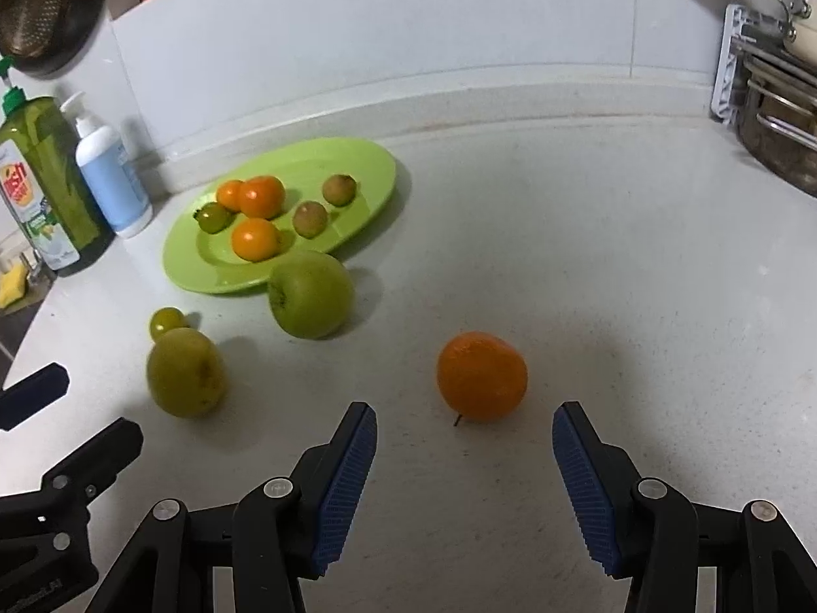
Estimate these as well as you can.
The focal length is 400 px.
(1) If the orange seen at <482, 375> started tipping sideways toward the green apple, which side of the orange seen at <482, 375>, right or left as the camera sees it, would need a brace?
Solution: left
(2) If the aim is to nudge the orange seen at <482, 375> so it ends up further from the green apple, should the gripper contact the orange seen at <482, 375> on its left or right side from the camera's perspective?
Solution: left
